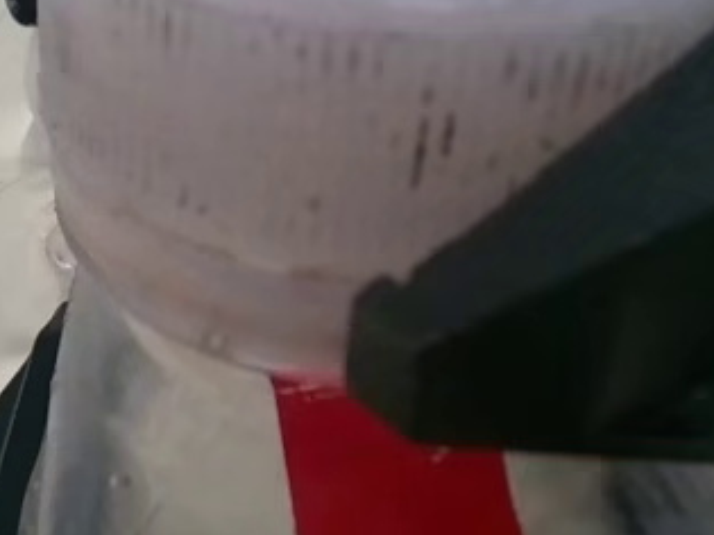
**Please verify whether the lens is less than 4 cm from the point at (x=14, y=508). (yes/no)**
no

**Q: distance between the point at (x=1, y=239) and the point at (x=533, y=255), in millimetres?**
I'd say 283 mm.

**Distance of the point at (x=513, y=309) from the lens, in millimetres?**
About 54 mm from the camera.

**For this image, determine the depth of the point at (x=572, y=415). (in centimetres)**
Somewhere near 5.9 cm.

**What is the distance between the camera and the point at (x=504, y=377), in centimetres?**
Maybe 5.7 cm.

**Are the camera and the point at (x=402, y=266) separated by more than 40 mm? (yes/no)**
yes

